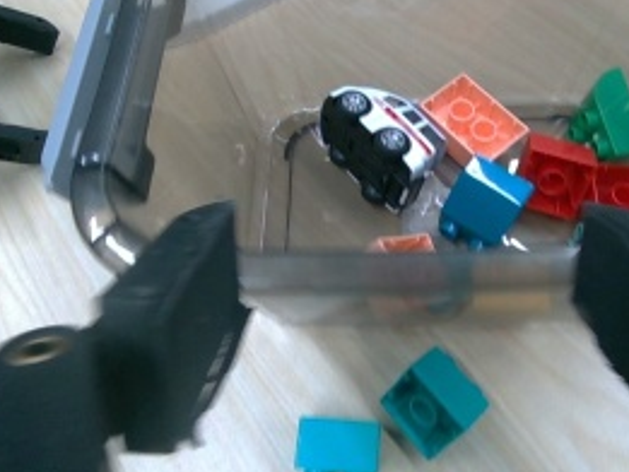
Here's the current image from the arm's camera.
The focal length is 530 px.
Operator: What's the grasp width for the small toy car? (in cm) Return JSON.
Robot: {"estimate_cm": 6}
Operator: Report the depth value at the teal toy brick near <434, 403>. (in cm) Return JSON.
Robot: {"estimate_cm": 21}
Operator: How much distance separates the camera from the small toy car? (in cm) Return JSON.
Robot: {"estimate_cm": 24}
